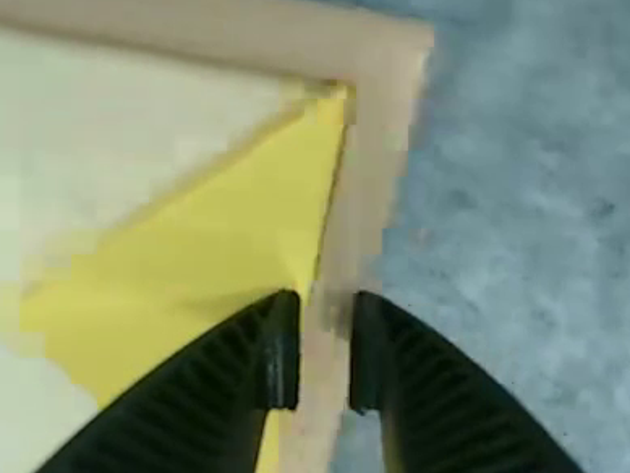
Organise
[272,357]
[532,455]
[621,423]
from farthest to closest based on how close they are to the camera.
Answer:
1. [621,423]
2. [272,357]
3. [532,455]

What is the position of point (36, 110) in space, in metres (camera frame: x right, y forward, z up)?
(-0.042, 0.112, 0.019)

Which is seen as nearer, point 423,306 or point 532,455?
point 532,455

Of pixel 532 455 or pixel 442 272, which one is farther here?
pixel 442 272

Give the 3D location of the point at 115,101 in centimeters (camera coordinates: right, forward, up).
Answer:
(-3.0, 11.0, 2.0)

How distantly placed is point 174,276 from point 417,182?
0.042 meters

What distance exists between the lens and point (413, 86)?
0.332 ft

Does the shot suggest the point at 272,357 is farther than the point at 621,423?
No

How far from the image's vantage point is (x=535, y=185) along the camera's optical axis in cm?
11.4

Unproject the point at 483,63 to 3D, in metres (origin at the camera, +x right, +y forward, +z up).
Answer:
(0.025, 0.105, 0.025)

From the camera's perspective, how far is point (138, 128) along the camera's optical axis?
4.42 inches

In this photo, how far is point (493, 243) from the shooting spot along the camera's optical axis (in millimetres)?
120

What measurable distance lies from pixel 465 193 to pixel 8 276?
0.256 feet

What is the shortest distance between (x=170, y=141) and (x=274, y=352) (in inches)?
1.41

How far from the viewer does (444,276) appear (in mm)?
124

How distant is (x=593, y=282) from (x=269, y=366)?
0.185 ft

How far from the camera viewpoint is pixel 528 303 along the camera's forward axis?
0.126m

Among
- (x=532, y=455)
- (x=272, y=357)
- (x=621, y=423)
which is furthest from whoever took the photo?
(x=621, y=423)

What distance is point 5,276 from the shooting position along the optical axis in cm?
12.8

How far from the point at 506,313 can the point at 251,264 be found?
4.5 centimetres

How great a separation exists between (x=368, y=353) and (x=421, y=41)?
0.152 ft

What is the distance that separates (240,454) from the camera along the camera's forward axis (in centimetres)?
9.7

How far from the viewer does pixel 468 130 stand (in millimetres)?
110
